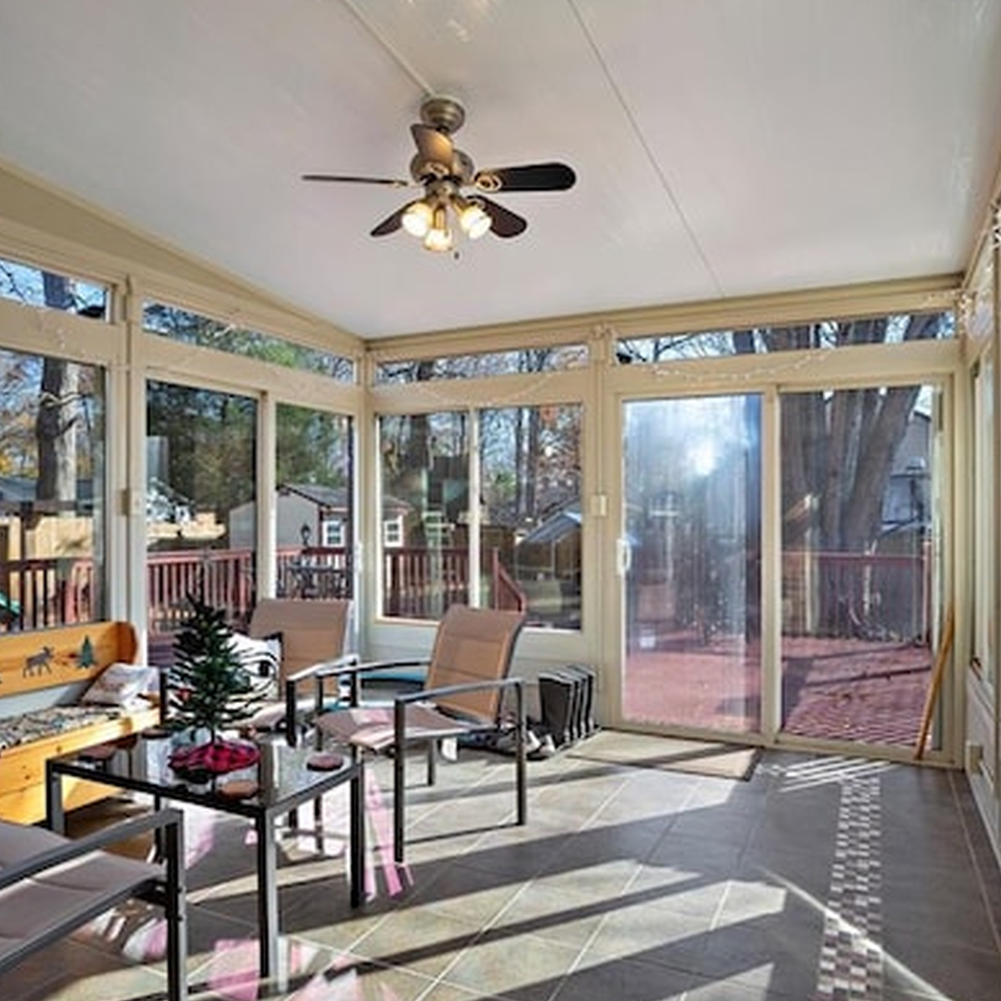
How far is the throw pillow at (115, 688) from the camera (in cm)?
392.9
